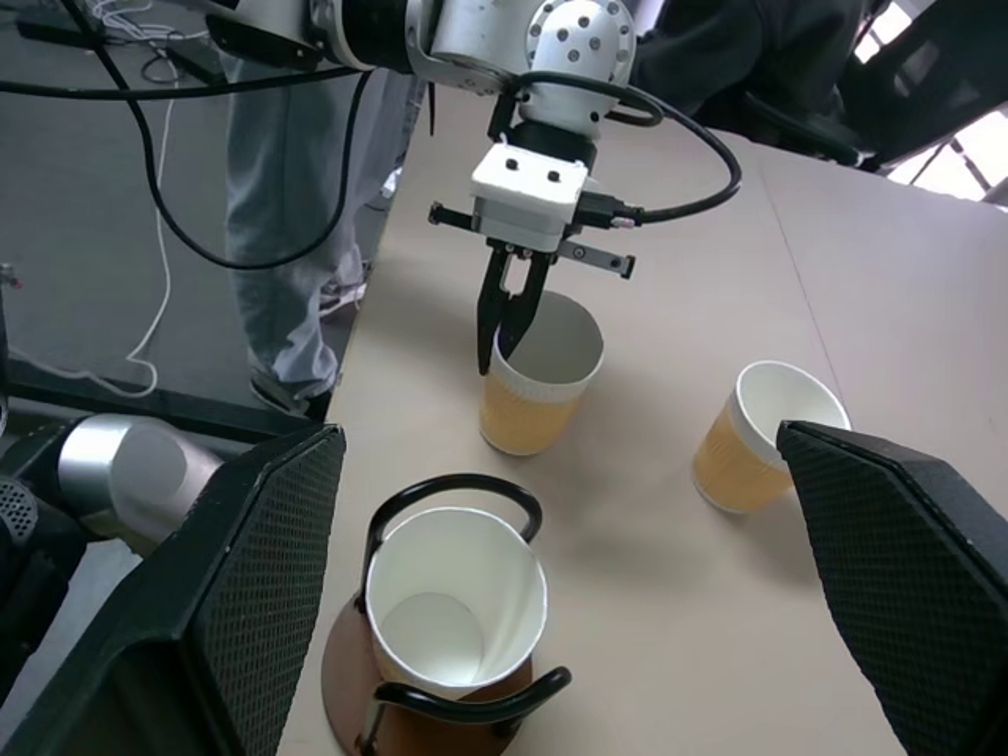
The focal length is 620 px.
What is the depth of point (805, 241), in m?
0.637
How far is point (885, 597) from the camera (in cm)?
7.5
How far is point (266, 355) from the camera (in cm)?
111.2
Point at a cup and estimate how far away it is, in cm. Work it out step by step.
Position in the image: (741, 471)
Endpoints: (700, 491), (816, 380)
Size in pixels = √((816 − 700)² + (491 − 380)²) = 161 px
Physical size ≈ 10.3 cm
Distance = focal length × physical size / size in pixels = 620 × 10.3 / 161 = 39.7 cm
